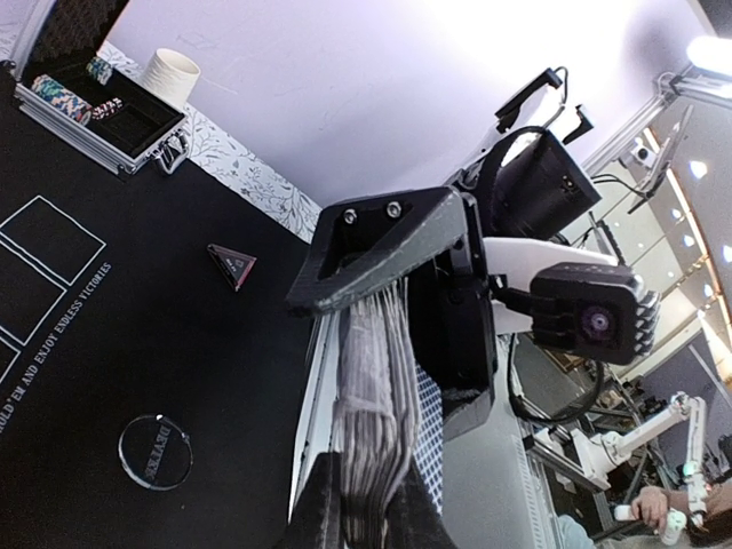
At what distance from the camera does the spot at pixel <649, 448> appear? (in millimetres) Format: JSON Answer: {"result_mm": 2207}
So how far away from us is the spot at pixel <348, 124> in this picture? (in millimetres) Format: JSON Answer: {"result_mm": 736}
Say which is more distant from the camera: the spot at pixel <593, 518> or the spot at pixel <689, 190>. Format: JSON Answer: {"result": "spot at pixel <689, 190>"}
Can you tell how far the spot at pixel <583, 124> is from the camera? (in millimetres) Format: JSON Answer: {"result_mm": 393}
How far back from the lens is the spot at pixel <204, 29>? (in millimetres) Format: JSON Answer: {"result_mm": 641}
